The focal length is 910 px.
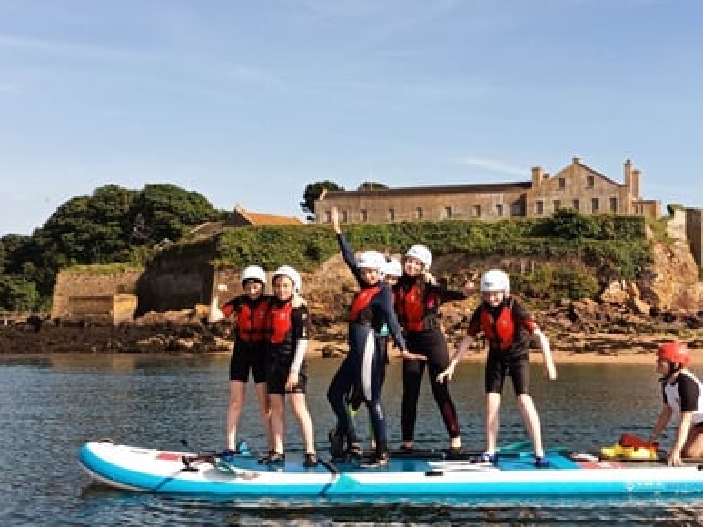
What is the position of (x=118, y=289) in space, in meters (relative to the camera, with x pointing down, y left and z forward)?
(2.31, 19.61, 78.00)

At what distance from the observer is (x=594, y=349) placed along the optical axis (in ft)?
150

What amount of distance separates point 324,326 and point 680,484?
49.5m

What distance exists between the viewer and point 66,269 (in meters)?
80.2

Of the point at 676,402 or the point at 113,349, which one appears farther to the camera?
the point at 113,349

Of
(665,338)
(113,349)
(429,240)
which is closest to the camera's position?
(665,338)

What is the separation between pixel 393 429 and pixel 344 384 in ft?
26.7

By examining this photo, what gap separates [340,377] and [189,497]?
97.4 inches

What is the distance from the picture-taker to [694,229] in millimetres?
66003

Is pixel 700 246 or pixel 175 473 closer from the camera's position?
pixel 175 473

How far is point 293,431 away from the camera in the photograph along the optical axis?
18.8 meters

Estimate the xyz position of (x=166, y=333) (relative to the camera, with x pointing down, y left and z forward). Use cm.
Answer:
(472, 1232, 6114)

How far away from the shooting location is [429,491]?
36.8 ft

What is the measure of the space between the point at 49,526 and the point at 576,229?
55.1 meters

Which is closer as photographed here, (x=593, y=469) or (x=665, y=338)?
(x=593, y=469)

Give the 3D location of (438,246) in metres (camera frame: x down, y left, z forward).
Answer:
(-1.24, -6.46, 66.66)

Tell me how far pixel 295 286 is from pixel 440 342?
6.81 feet

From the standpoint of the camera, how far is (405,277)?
12095 millimetres

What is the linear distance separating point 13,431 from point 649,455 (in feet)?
43.8

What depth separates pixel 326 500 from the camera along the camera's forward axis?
11.2 metres

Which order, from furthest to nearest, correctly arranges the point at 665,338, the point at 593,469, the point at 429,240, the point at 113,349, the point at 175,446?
the point at 429,240 > the point at 113,349 > the point at 665,338 > the point at 175,446 > the point at 593,469

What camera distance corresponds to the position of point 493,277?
11.5 metres

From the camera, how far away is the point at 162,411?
23.1m
